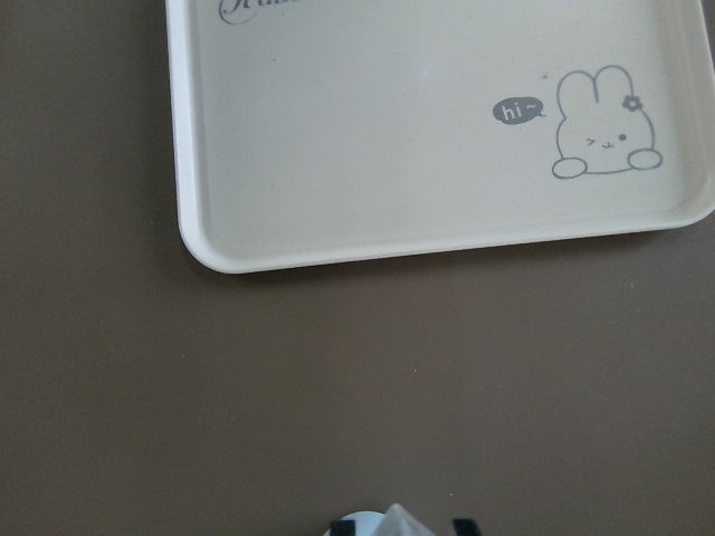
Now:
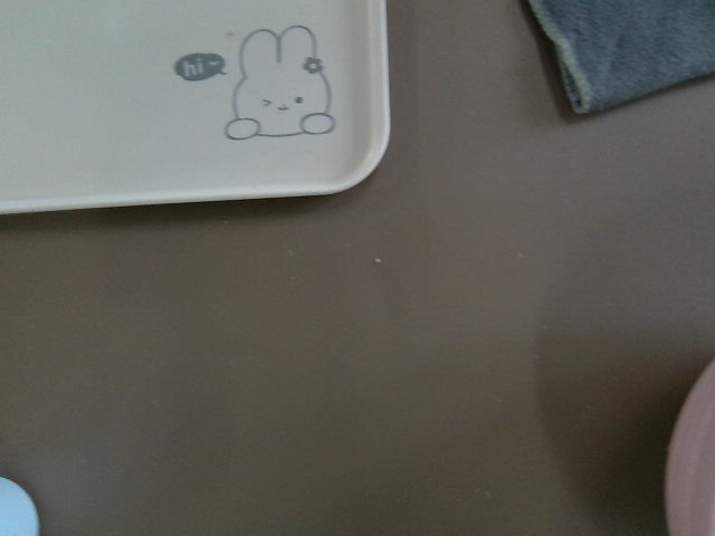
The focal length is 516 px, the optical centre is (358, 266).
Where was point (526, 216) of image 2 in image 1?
out of view
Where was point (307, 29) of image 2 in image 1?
[622, 68]
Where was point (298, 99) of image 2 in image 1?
[622, 137]
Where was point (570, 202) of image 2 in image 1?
out of view
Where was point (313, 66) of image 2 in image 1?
[632, 104]
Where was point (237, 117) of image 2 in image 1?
[562, 157]
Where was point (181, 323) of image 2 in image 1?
[527, 361]
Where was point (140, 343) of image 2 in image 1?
[487, 383]
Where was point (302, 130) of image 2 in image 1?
[630, 166]
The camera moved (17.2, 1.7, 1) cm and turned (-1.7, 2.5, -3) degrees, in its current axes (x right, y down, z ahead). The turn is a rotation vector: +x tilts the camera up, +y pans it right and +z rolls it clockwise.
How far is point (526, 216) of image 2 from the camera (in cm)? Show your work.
Match in image 1: out of view, so can't triangulate
Depth by eye ≈ 27.4 cm
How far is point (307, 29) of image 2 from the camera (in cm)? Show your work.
Match in image 1: (622, 68)
Lens distortion: small
With the camera's turn undone = (622, 68) rotated by (1.7, -2.5, 3) degrees = (607, 68)
Disparity in x = 607 - 307 = 300 px
Pixels from centre = 607 - 358 = 249 px
Depth = (focal length * move right - pixels from centre * move ahead) / disparity = (516 * 17.2 - 249 * 1) / 300 = (8875.2 - 249) / 300 = 8626.2 / 300 = 28.8 cm
